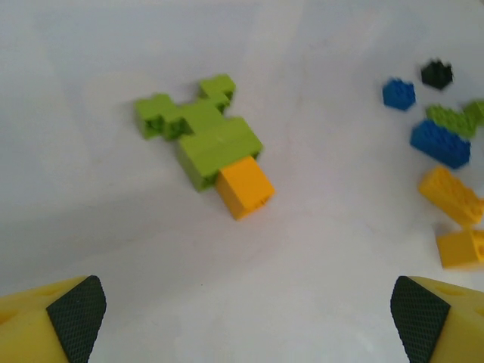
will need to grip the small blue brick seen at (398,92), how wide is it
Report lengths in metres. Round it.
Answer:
0.04m
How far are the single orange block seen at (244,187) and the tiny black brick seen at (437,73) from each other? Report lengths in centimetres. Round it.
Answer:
34cm
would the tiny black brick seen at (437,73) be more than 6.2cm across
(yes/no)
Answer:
no
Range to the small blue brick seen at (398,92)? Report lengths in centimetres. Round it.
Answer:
36cm
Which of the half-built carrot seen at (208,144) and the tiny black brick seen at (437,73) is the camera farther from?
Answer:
the tiny black brick
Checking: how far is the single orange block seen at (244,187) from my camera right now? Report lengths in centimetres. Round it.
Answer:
24cm
